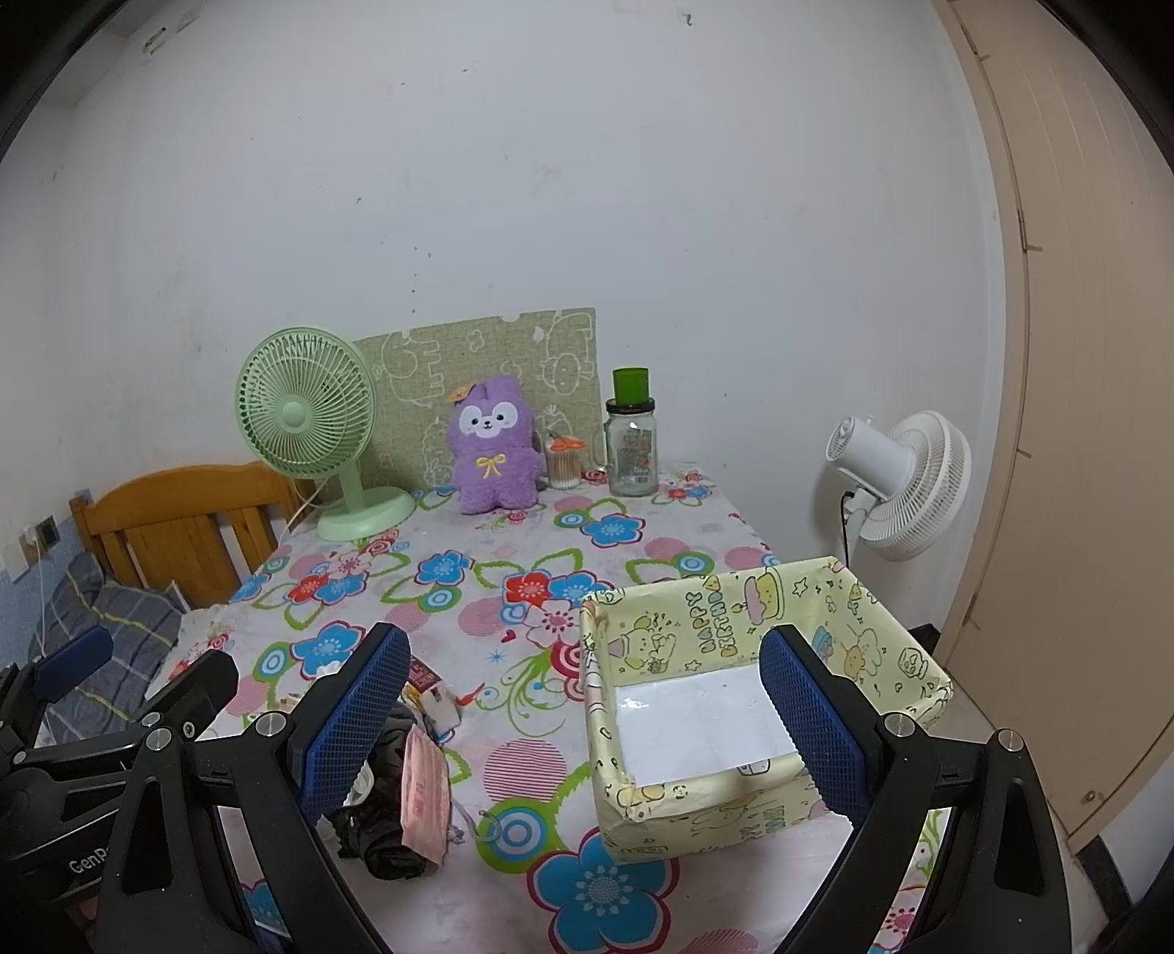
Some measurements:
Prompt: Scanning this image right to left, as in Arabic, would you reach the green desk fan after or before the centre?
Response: After

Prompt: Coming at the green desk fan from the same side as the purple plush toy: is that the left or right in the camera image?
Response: Right

